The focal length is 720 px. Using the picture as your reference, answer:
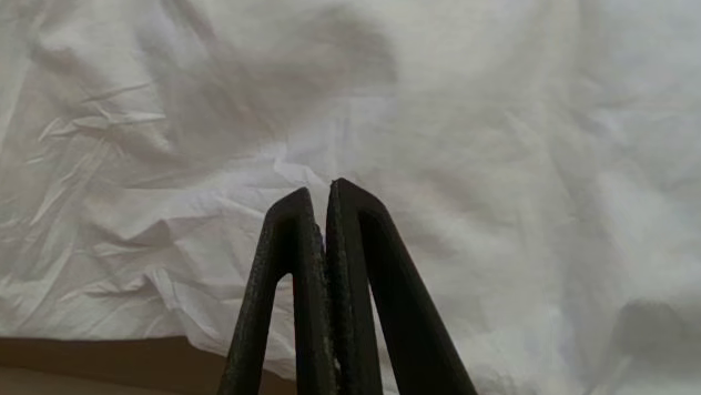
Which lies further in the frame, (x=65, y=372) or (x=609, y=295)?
(x=65, y=372)

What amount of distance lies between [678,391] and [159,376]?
576 mm

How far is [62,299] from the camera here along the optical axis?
46.0 centimetres

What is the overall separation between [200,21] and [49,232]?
0.175m

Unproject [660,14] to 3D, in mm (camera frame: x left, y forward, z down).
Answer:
(-126, 320, -74)

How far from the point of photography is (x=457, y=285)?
0.356 meters

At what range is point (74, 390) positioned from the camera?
2.659 feet

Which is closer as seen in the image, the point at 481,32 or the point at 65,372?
the point at 481,32

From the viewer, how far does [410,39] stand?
0.317m

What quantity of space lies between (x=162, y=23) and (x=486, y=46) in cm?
19.0

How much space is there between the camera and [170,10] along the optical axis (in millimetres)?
401

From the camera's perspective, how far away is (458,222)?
350 millimetres

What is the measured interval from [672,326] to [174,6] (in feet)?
0.983

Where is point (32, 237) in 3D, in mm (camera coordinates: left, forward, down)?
(208, 453, 26)

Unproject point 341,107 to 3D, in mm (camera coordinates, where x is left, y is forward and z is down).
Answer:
(5, 323, -39)

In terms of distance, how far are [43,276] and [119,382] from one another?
0.399 meters

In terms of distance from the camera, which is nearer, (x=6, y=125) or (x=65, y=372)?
(x=6, y=125)

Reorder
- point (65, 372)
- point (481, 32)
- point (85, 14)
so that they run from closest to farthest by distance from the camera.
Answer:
point (481, 32), point (85, 14), point (65, 372)

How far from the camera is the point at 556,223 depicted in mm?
351

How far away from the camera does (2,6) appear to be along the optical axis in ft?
1.330

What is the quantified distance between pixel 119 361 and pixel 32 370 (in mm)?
127

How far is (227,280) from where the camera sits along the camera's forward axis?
1.276ft

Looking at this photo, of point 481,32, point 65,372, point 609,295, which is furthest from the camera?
point 65,372
